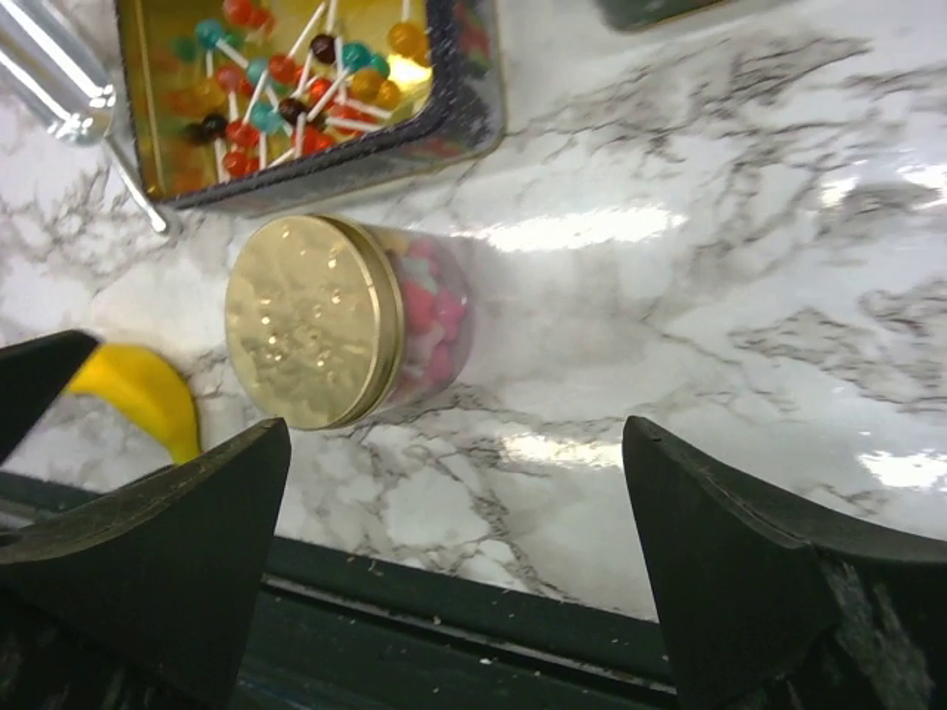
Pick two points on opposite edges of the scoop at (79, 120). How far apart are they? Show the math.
Actual size ~ 4.2 cm
Edge pixels: (57, 138), (114, 93)
Size in pixels = sqrt((114 - 57)**2 + (138 - 93)**2) = 73 px
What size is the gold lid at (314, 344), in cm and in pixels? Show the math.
Actual size ~ 7.8 cm
Edge pixels: (314, 216), (314, 428)
Size in pixels = 428 - 216 = 212 px
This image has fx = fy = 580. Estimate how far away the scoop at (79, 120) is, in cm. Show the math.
Depth = focal length * actual size / size in pixels = 580 * 4.2 / 73 = 33.4 cm
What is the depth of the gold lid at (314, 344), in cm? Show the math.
Depth = focal length * actual size / size in pixels = 580 * 7.8 / 212 = 21.3 cm
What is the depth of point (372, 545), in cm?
29.9
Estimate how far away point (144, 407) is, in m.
0.334
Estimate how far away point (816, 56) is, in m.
0.188
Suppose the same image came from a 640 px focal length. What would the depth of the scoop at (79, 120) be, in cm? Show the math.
Depth = focal length * actual size / size in pixels = 640 * 4.2 / 73 = 36.8 cm
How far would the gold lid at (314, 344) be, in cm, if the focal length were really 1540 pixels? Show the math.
Depth = focal length * actual size / size in pixels = 1540 * 7.8 / 212 = 56.7 cm
